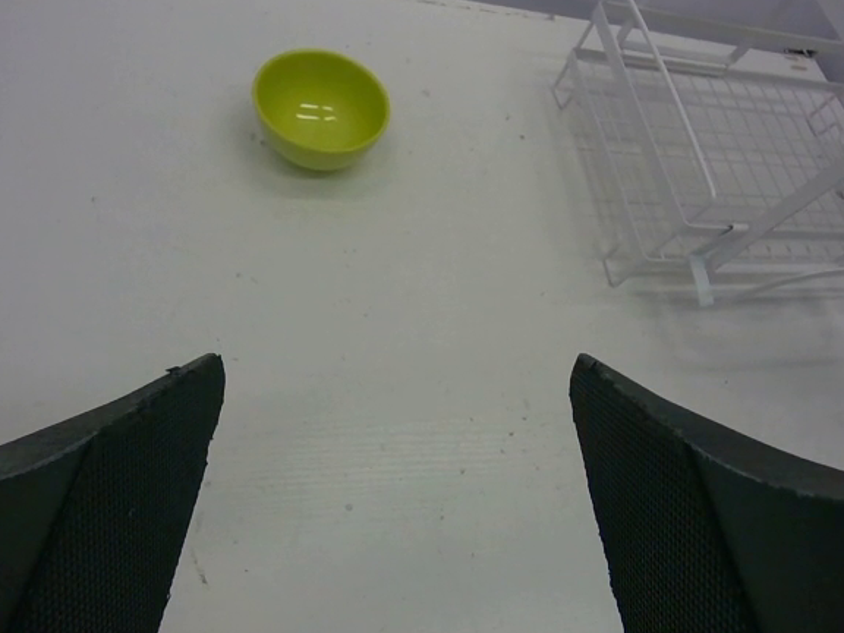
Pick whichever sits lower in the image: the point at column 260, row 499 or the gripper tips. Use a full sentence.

In the image, the point at column 260, row 499 appears lower than the gripper tips.

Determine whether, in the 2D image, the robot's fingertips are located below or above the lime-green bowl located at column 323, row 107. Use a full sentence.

The robot's fingertips appear below the lime-green bowl located at column 323, row 107 in the 2D image.

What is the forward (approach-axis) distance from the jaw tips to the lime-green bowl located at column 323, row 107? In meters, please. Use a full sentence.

The fingertips would draw level with the lime-green bowl located at column 323, row 107 after a forward move of 0.381m.

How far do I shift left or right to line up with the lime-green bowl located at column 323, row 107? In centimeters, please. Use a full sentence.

The side-to-side move that centers the gripper on the lime-green bowl located at column 323, row 107 is 7.7cm to the left.

